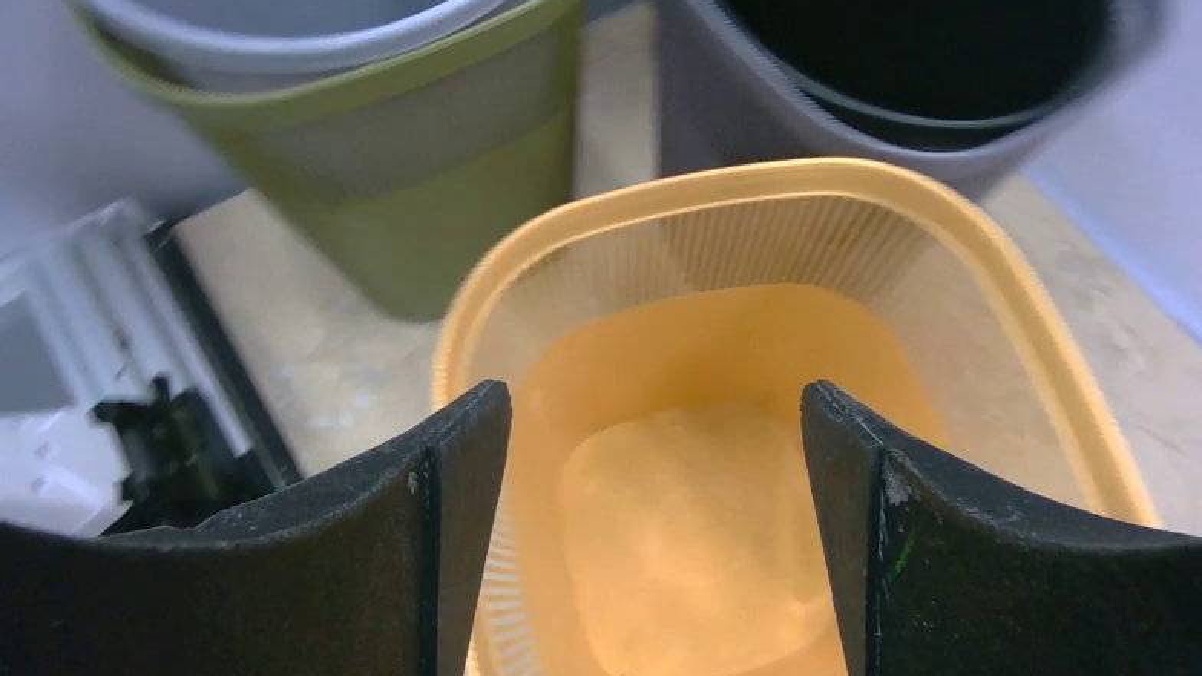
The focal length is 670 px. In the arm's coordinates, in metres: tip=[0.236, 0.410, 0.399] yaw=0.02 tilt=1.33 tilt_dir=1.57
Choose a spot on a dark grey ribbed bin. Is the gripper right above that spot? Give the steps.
Dark grey ribbed bin: pixel (738, 117)
Spot straight below the gripper: (626, 556)
Error right in the image ≈ 0.050 m
Error up in the image ≈ 0.191 m
Image right, in the arm's axes = (cos(yaw), sin(yaw)) = (cos(0.02), sin(0.02)) = (1.000, 0.020)
Image up, in the arm's axes = (-sin(yaw), cos(yaw)) = (-0.020, 1.000)
Move = error right × image right + error up × image up = 0.050 × (1.000, 0.020) + 0.191 × (-0.020, 1.000) = (0.046, 0.192) m
New position = tip + move = (0.236, 0.410) + (0.046, 0.192) = (0.282, 0.602) m
Distance to move = √(0.046² + 0.192²) = 0.197 m
Lined up (within 0.02 m)? 0.197 ≥ 0.02, so no
